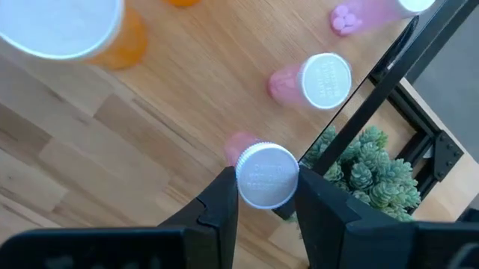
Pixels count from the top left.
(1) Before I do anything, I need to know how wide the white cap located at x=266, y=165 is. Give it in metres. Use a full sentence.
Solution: To grasp the white cap located at x=266, y=165, the gripper must open about 0.024m.
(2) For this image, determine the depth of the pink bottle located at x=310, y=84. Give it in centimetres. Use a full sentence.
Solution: The pink bottle located at x=310, y=84 is at a depth of 11.5cm.
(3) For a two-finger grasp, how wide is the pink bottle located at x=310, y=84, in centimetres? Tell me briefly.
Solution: For the pink bottle located at x=310, y=84, the width is 2.4cm.
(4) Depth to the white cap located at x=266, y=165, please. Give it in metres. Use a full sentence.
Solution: The distance between the lens and the white cap located at x=266, y=165 is 0.097m.
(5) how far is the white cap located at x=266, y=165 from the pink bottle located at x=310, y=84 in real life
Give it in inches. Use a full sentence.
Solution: The white cap located at x=266, y=165 lies at a distance from the pink bottle located at x=310, y=84 of about 1.8in.
